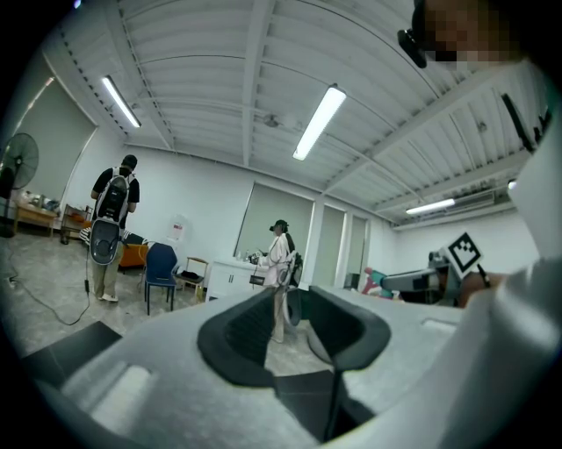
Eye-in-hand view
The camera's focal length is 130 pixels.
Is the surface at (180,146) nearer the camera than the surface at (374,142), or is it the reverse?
surface at (374,142)
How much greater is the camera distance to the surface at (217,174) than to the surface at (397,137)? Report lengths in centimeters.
136
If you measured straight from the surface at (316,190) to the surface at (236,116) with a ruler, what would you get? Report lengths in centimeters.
236
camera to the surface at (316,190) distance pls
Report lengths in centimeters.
323
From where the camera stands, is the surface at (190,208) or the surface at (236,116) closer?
surface at (236,116)
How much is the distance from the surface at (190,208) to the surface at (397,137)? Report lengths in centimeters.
356
